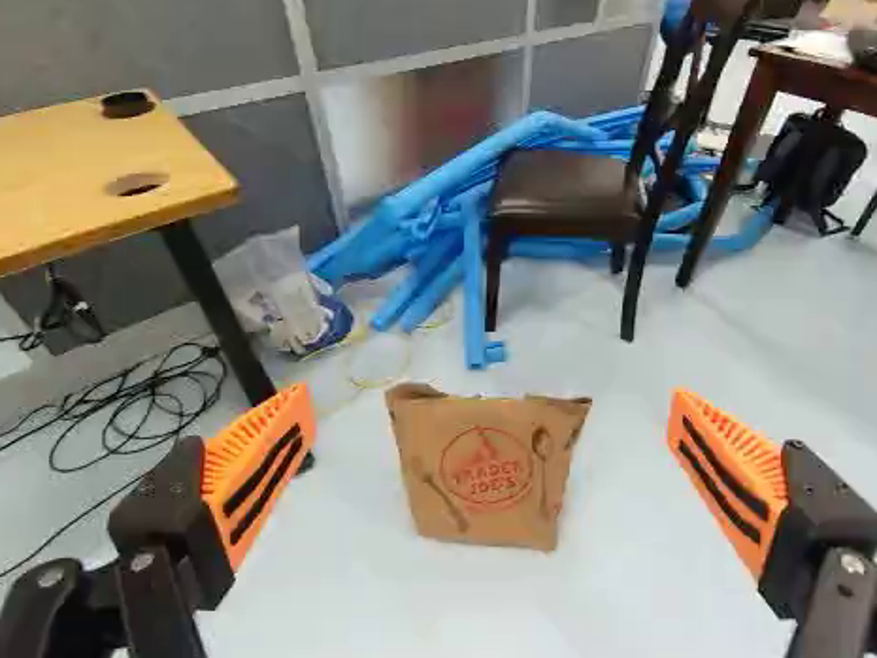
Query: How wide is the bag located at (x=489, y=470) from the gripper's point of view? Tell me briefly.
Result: Probably around 330 mm.
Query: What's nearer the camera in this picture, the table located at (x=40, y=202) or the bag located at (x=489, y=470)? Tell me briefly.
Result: The table, by the look of it.
